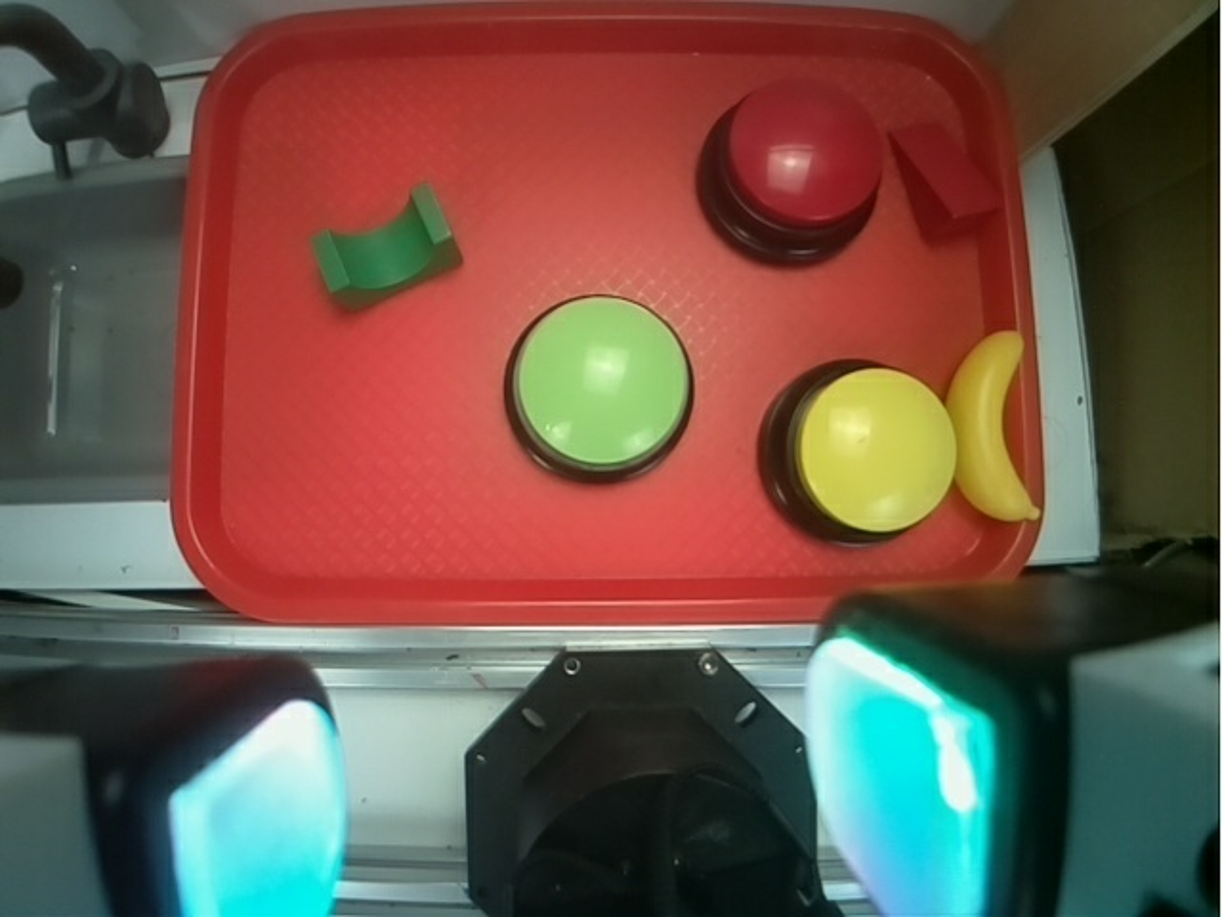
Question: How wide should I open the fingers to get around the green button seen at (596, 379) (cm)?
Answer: Width-wise, the green button seen at (596, 379) comes in at 8.0 centimeters.

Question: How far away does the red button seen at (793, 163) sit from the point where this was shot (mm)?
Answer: The z-distance from the camera to the red button seen at (793, 163) is 277 millimeters.

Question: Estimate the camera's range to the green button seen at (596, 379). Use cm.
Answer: The depth of the green button seen at (596, 379) is 27.2 centimeters.

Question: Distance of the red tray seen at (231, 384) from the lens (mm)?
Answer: The red tray seen at (231, 384) appears at a camera distance of 304 millimeters.

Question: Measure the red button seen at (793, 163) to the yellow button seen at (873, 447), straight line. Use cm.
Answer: In the real scene, the red button seen at (793, 163) and the yellow button seen at (873, 447) are separated by 13.2 centimeters, point to point.

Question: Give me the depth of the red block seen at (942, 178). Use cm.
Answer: Relative to the camera, the red block seen at (942, 178) sits at a depth of 29.4 centimeters.

